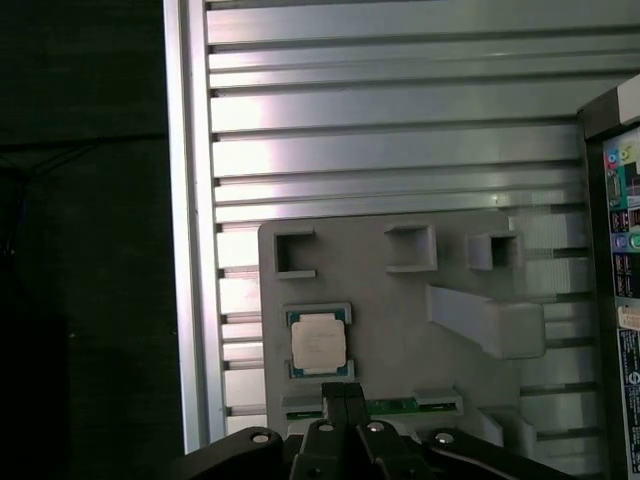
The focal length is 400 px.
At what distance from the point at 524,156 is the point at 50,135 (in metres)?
1.33

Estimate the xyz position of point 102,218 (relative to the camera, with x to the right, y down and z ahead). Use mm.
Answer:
(-650, -77, 1189)

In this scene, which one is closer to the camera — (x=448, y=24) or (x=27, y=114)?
(x=448, y=24)

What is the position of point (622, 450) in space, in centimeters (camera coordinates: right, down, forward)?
(25.7, 17.5, 33.2)

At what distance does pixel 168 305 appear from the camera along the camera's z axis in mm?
1181

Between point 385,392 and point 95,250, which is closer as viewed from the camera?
point 385,392

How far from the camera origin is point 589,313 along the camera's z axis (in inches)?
13.73

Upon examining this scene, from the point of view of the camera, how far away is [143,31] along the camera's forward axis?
47.58 inches

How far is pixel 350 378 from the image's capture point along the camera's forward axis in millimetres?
326

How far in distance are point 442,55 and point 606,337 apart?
0.28 meters

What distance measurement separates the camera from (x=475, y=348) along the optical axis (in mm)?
341

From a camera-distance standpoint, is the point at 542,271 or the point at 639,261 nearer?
the point at 639,261

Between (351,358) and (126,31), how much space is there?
4.285ft

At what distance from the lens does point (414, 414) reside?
312 mm

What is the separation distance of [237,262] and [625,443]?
364 millimetres

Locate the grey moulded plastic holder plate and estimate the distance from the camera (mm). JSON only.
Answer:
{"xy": [400, 331], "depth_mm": 340}

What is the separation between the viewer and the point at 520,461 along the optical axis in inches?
3.83

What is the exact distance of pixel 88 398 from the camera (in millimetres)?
1161
